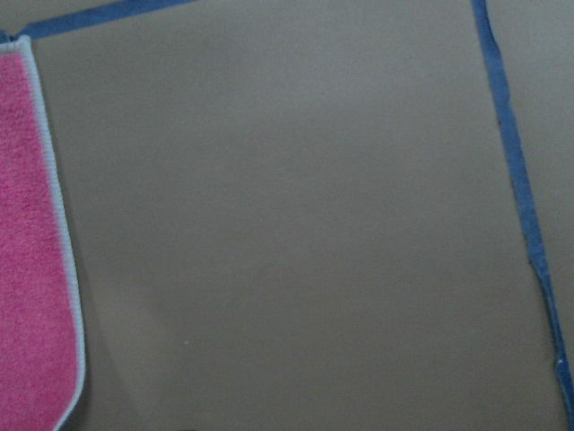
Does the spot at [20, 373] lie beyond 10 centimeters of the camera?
yes
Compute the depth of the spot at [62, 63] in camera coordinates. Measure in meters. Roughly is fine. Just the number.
0.24
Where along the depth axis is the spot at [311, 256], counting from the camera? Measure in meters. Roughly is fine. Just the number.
0.24
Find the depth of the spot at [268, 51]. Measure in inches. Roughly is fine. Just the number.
10
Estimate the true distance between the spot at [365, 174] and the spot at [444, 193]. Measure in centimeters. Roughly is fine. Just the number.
5
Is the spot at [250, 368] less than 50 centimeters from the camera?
yes
